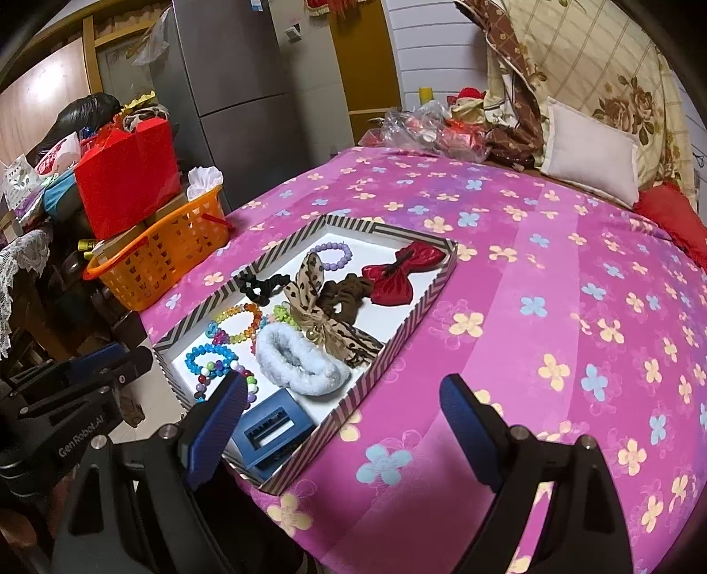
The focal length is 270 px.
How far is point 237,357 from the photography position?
0.908 feet

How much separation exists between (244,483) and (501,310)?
1.005ft

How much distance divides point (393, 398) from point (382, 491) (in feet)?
0.268

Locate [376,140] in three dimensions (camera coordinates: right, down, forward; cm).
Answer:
(14.2, -64.4, 93.5)

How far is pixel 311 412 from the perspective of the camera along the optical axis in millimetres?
218

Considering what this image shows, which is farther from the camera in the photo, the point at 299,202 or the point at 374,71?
the point at 374,71

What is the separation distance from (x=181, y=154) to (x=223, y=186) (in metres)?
0.362

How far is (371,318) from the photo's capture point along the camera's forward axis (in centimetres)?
28.8

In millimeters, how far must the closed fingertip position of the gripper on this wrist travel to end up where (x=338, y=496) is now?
113

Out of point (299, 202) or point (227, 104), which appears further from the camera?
point (227, 104)

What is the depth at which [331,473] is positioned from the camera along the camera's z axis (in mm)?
178

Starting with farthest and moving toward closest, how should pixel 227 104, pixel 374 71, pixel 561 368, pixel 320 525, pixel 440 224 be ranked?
pixel 374 71 → pixel 227 104 → pixel 440 224 → pixel 561 368 → pixel 320 525

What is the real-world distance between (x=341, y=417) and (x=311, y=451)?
0.036 metres

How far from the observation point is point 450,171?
605 millimetres

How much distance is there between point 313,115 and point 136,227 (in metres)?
1.505

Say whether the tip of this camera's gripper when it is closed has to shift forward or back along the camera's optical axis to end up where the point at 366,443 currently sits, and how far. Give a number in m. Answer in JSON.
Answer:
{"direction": "forward", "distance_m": 0.063}

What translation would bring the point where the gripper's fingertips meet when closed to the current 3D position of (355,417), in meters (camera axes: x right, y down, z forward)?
(0.011, 0.060, 0.082)

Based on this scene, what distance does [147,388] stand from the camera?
815mm

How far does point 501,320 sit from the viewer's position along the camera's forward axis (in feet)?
0.825

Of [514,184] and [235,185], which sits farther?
[235,185]

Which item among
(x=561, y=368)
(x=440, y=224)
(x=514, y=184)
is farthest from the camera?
(x=514, y=184)

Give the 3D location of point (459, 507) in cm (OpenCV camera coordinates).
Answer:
(8.5, 14.7, 13.7)

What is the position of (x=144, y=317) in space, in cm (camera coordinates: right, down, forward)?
(-34.4, 2.8, 38.1)

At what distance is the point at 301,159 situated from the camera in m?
1.414

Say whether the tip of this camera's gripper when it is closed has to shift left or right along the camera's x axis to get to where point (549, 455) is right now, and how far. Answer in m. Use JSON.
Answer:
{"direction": "right", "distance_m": 0.063}

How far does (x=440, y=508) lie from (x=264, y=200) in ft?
2.347

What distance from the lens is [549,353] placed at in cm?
20.7
